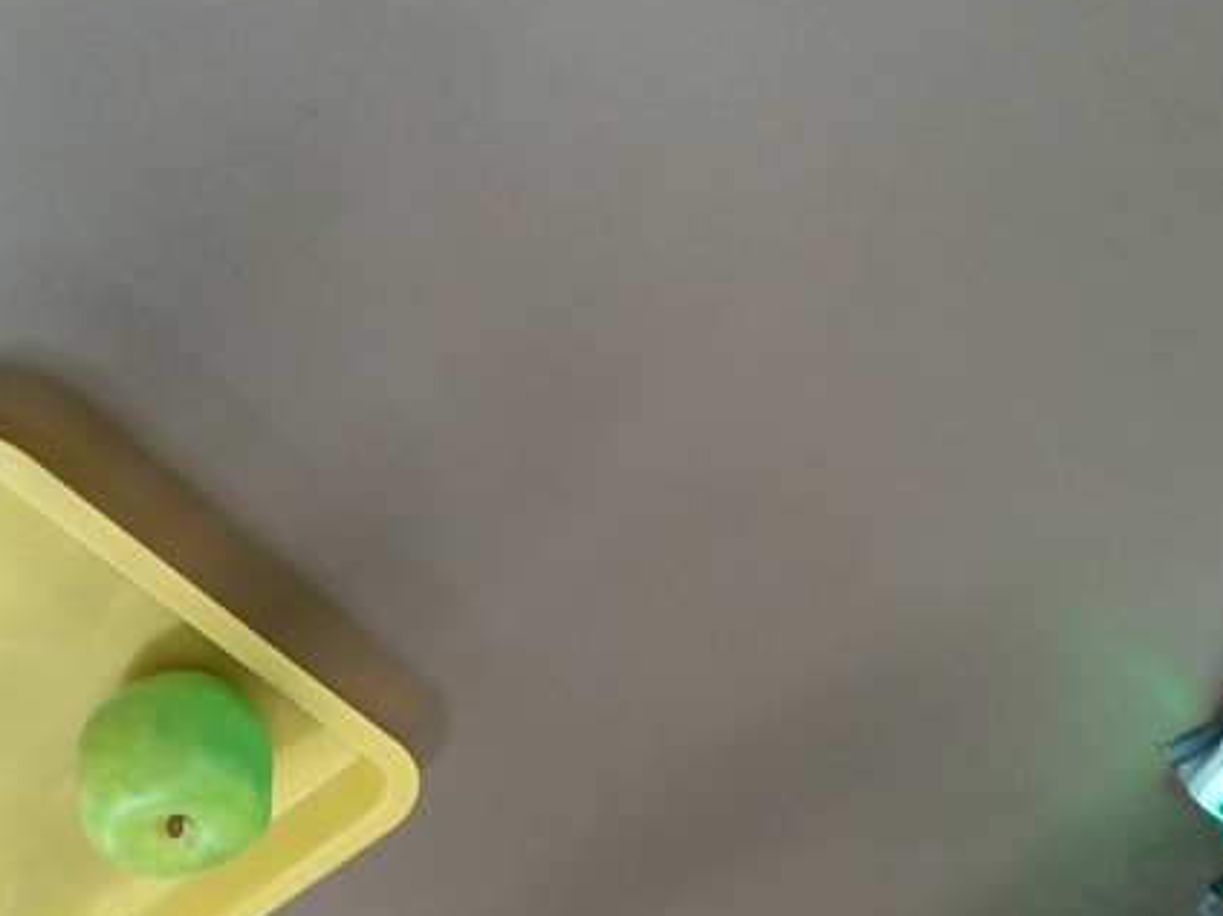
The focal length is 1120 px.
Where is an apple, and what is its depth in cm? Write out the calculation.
Pixel: (172, 772)
Edge pixels: (174, 671), (174, 876)
Apparent size = 876 − 671 = 205 px
True size ≈ 8.2 cm
Distance = focal length × true size ÷ apparent size = 1120 × 8.2 ÷ 205 = 44.8 cm
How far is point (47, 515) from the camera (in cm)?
42.1
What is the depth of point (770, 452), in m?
0.450
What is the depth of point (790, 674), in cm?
52.4
